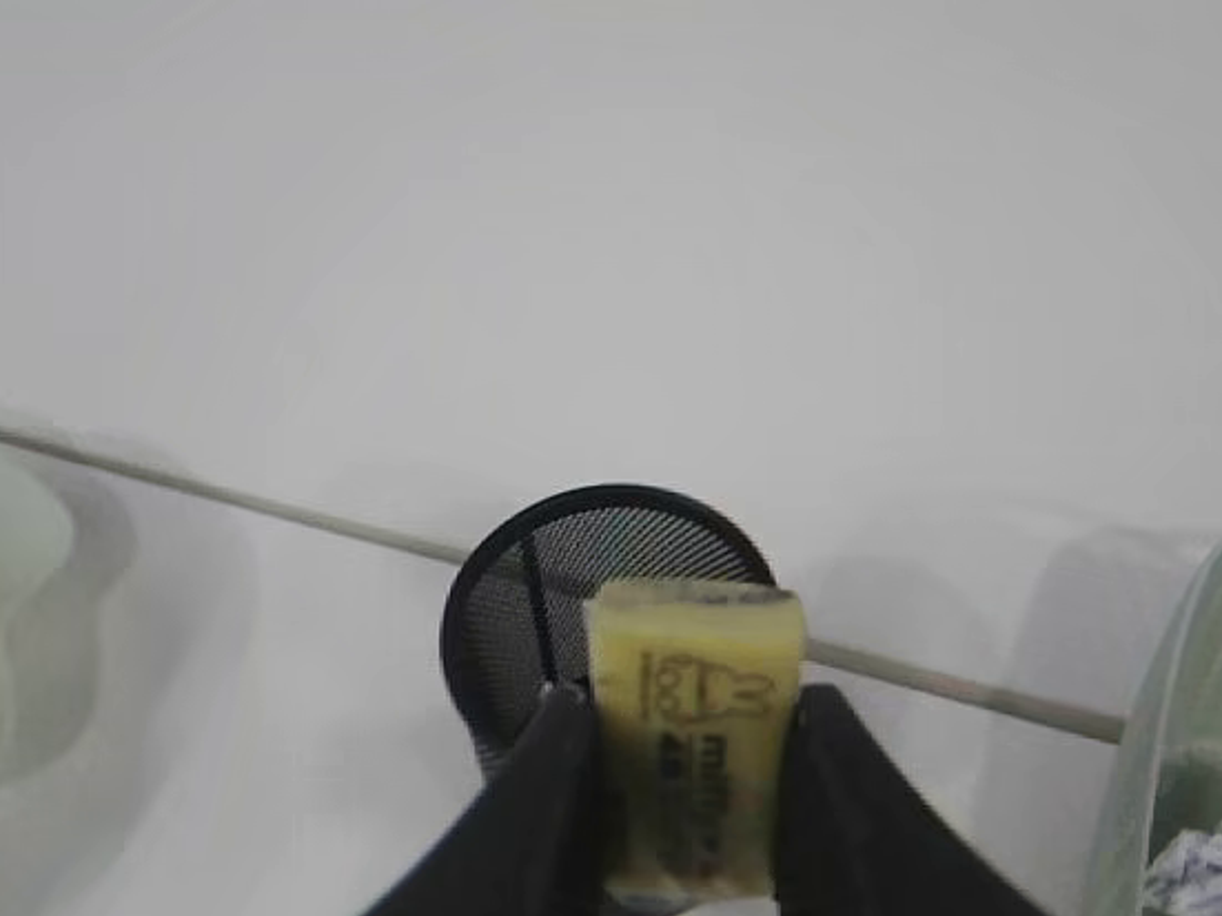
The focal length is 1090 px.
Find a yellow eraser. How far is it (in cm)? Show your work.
Position in the image: (693, 719)
Endpoints: (695, 579), (695, 906)
Apparent size = 906 − 579 = 327 px
Physical size ≈ 3.5 cm
Depth = focal length × physical size / apparent size = 1090 × 3.5 / 327 = 11.7 cm
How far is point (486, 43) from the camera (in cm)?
61.2
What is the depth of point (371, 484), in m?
0.421
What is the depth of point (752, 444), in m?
0.432
